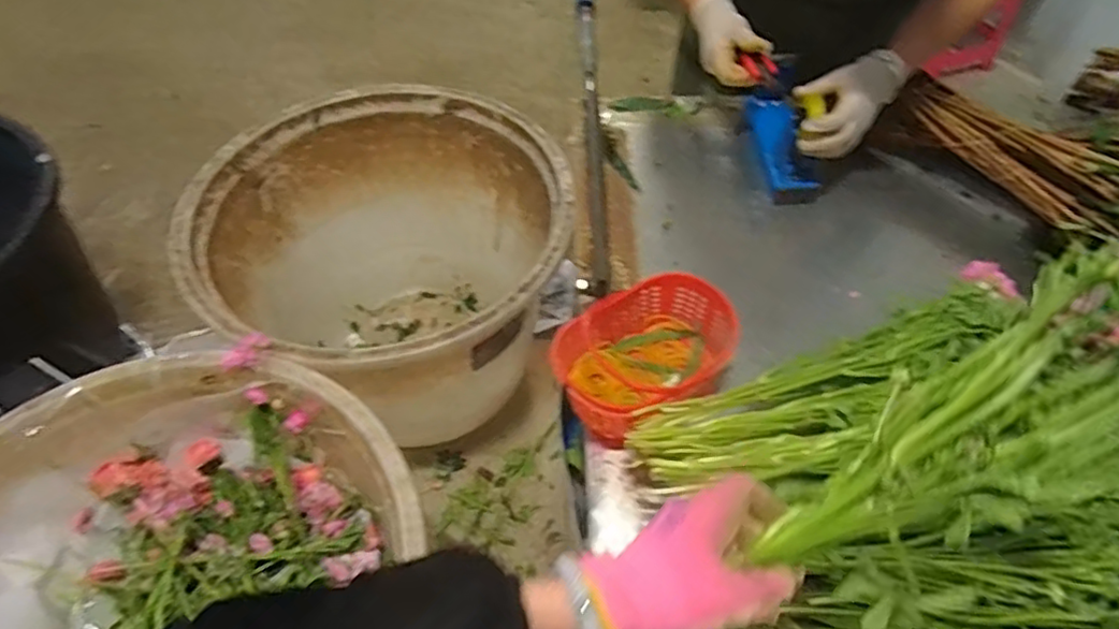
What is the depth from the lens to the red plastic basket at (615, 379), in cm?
73.5
